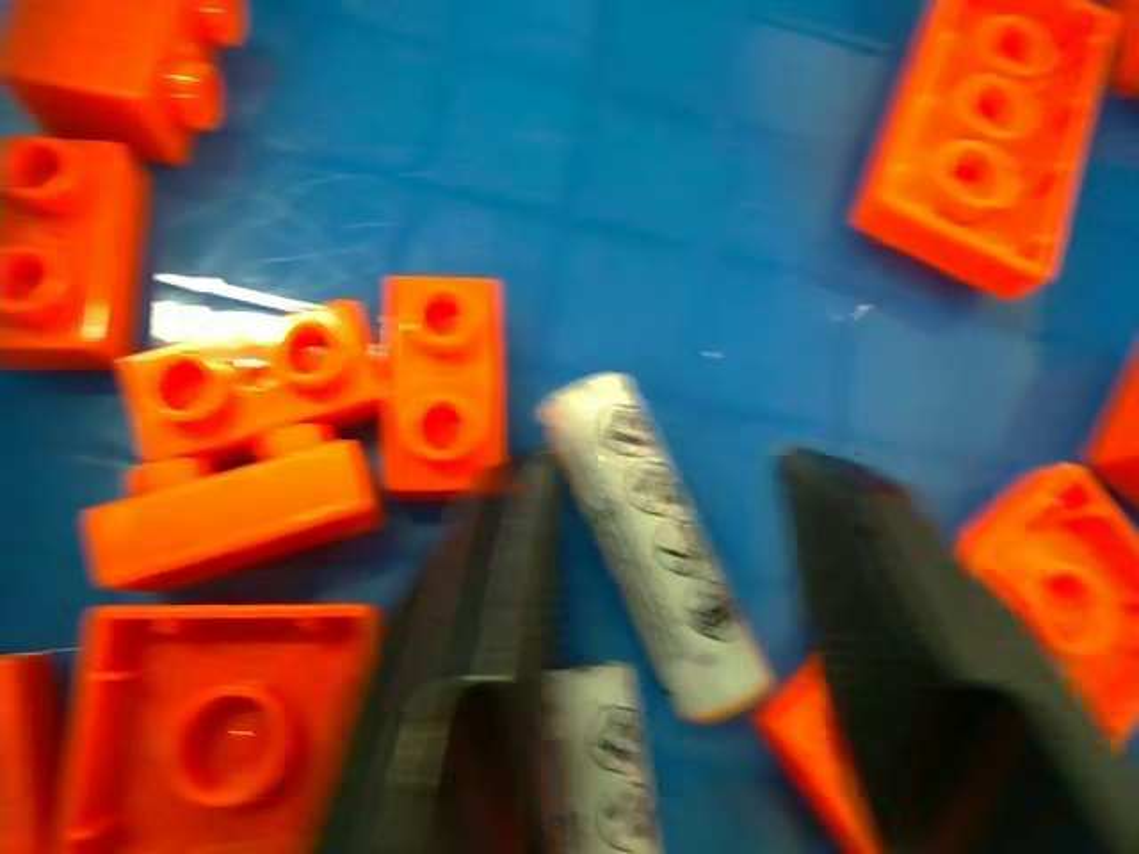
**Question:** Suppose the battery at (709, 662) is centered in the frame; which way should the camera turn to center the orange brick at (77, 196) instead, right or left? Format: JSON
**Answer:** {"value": "left"}

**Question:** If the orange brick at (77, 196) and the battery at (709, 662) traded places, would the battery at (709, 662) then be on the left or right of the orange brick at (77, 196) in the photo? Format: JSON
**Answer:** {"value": "left"}

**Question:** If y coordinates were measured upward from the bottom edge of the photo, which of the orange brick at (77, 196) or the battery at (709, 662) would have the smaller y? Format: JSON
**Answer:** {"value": "the battery"}

